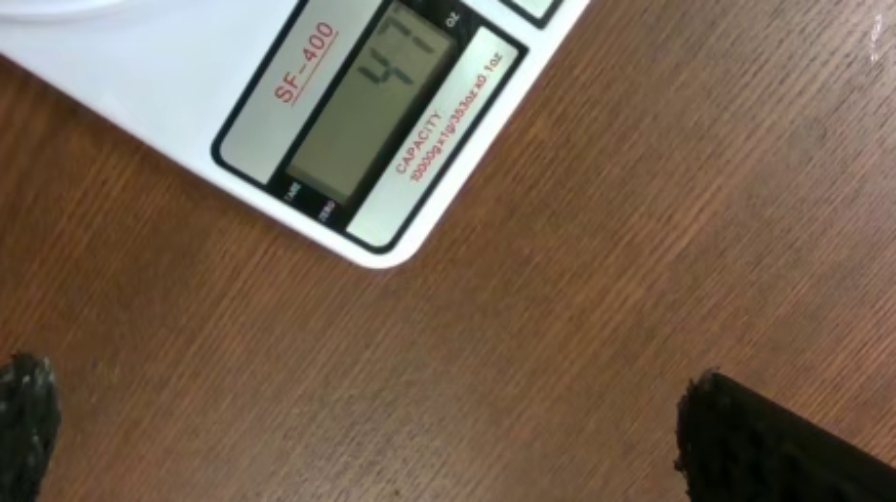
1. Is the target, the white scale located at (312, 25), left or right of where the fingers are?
left
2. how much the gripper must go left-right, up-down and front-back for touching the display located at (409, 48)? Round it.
0.01 m right, then 0.03 m up, then 0.09 m forward
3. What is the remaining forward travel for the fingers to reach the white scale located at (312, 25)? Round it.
0.09 m
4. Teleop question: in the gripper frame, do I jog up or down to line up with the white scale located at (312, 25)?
up
